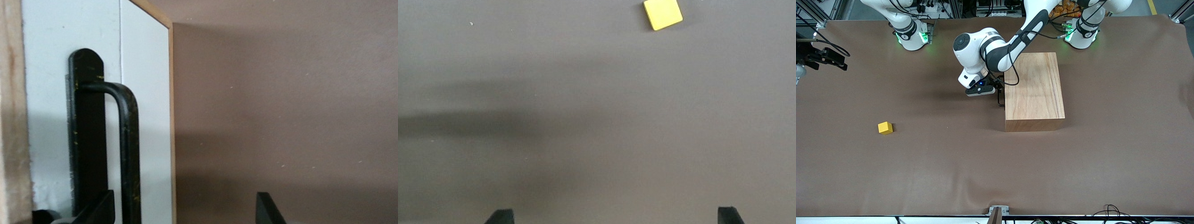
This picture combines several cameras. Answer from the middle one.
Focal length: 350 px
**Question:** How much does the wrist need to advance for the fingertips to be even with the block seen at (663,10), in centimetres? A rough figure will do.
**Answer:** 41

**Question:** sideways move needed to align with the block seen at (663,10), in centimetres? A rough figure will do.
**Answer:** right by 5

